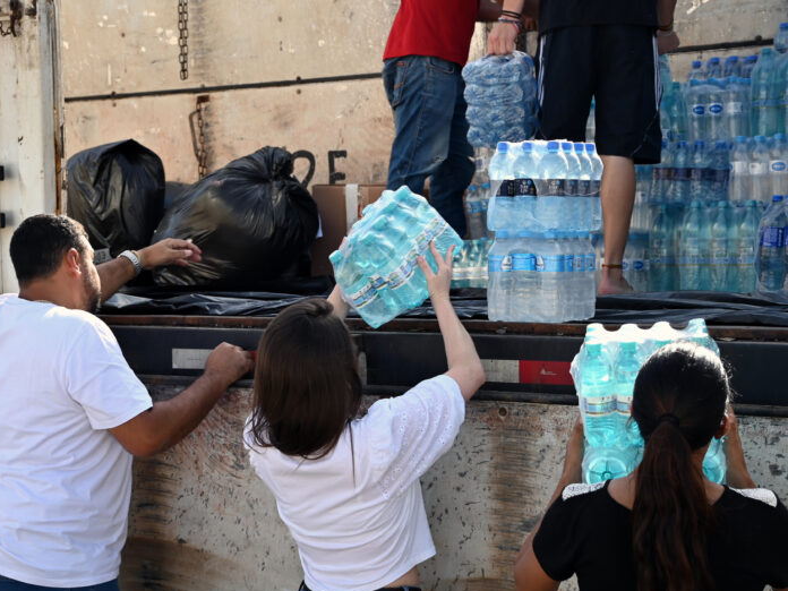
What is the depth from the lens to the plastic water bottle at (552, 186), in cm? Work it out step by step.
Edges: (553, 140), (553, 231)
Physical size across the line of sight ≈ 26.9 cm
Size in the image = 231 - 140 = 91 px
Focal length ≈ 1000 px
Distance = focal length × physical size / size in the image = 1000 × 26.9 / 91 = 295.6 cm
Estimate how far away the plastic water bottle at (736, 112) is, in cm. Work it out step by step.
Edges: (735, 77), (735, 138)
Physical size across the line of sight ≈ 29.4 cm
Size in the image = 138 - 77 = 61 px
Distance = focal length × physical size / size in the image = 1000 × 29.4 / 61 = 482.0 cm
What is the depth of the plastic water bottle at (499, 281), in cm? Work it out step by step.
Edges: (500, 230), (497, 321)
Physical size across the line of sight ≈ 26.8 cm
Size in the image = √((500 - 497)² + (321 - 230)²) = 91 px
Distance = focal length × physical size / size in the image = 1000 × 26.8 / 91 = 294.5 cm
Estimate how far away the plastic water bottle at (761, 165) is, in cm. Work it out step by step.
Edges: (760, 136), (759, 201)
Physical size across the line of sight ≈ 30.2 cm
Size in the image = √((760 - 759)² + (201 - 136)²) = 65 px
Distance = focal length × physical size / size in the image = 1000 × 30.2 / 65 = 464.6 cm
